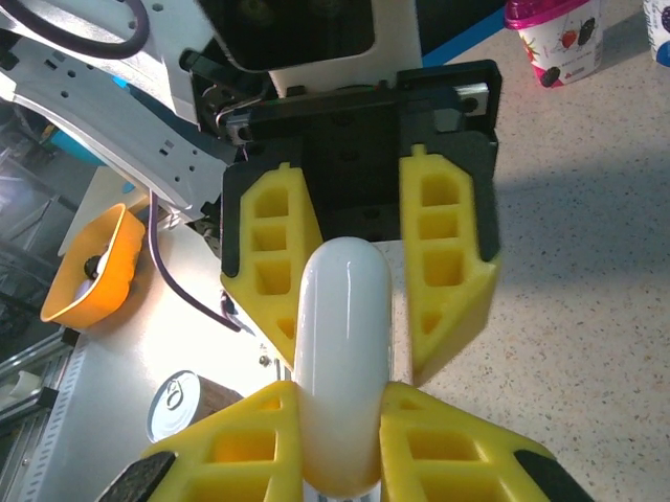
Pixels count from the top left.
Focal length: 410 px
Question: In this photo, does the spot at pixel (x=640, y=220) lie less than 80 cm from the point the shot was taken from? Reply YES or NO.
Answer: YES

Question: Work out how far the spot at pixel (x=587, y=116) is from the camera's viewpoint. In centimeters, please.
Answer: 42.2 cm

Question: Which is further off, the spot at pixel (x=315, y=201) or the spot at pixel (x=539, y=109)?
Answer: the spot at pixel (x=539, y=109)

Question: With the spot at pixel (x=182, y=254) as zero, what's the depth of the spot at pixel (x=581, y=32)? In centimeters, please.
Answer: -30.3 cm

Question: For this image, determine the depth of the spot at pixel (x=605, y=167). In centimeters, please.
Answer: 37.9 cm

